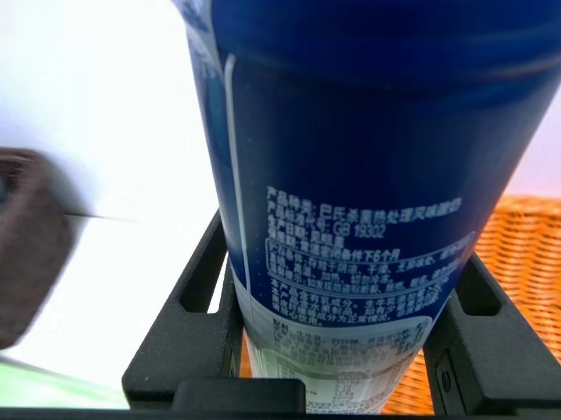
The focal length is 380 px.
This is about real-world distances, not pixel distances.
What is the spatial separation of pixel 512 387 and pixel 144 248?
1.255 feet

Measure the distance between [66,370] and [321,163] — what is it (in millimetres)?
370

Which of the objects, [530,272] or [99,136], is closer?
[530,272]

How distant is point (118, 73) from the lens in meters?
0.26

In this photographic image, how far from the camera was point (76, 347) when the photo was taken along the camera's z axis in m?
0.34

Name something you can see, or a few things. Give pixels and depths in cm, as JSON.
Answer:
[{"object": "bottle", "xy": [358, 193], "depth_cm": 4.7}]

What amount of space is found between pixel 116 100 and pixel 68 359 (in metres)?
0.23

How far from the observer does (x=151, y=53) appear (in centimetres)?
24.3

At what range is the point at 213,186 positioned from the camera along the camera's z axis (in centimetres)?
33.6

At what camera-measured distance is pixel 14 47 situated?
0.27m

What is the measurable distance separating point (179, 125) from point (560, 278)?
298 mm

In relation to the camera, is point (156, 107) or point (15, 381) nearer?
point (156, 107)

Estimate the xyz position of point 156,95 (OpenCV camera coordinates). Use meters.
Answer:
(-0.087, -0.080, 0.270)

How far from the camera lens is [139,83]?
26.5 centimetres

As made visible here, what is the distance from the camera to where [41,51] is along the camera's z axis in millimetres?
264

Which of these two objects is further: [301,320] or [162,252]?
[162,252]

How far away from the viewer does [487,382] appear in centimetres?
6.3

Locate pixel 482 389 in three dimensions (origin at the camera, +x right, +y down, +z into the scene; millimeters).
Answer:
(34, 30, 62)
